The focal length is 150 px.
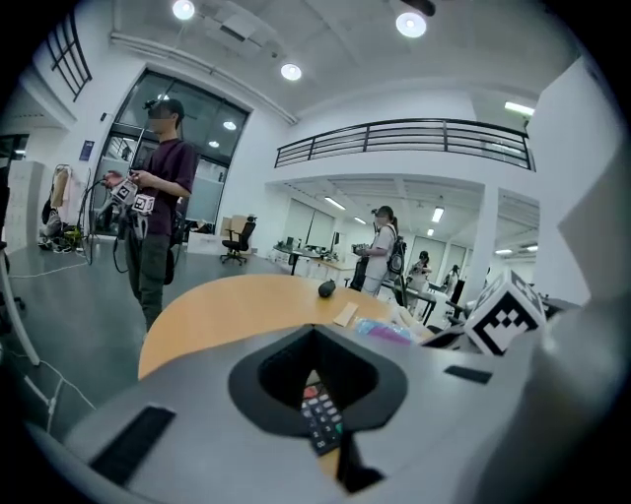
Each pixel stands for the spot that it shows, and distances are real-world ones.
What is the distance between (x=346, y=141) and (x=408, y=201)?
2069 mm

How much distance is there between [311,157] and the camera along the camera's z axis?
135.18 inches

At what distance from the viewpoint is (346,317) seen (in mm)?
530

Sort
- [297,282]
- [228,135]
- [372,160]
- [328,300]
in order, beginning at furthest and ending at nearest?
[228,135] > [372,160] > [297,282] > [328,300]

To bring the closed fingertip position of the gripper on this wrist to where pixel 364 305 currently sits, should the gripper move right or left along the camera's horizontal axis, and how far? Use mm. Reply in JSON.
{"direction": "right", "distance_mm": 243}

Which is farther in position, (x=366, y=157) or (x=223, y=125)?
(x=223, y=125)

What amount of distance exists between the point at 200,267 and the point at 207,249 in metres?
0.99

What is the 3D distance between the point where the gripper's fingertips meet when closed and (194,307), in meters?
0.47

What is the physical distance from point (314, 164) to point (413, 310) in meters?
3.61

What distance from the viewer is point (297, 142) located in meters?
3.66

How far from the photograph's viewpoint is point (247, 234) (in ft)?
10.45

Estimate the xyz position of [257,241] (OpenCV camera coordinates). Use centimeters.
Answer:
(-182.1, -32.5, 469.9)

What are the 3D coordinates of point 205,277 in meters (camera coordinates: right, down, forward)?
(-1.730, 0.412, 2.070)

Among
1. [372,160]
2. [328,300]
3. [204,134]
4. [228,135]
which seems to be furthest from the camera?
[228,135]

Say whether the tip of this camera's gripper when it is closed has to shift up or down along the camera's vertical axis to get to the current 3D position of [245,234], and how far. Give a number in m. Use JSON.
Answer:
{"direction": "up", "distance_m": 0.431}

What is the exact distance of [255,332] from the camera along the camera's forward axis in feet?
1.18

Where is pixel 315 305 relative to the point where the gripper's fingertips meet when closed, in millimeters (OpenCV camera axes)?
(3, 174, 492)

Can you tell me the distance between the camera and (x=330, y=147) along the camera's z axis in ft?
10.10

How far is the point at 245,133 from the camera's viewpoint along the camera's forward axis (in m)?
3.41

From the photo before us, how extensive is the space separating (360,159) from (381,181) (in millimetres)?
789

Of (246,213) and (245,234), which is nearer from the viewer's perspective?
(245,234)

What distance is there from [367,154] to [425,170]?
1.07m

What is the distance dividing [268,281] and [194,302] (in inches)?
15.50

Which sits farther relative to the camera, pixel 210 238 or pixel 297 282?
pixel 210 238

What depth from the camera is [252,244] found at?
460.0cm

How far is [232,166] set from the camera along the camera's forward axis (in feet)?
11.48

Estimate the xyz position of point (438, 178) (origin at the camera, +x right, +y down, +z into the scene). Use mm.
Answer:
(1869, -1096, 1711)
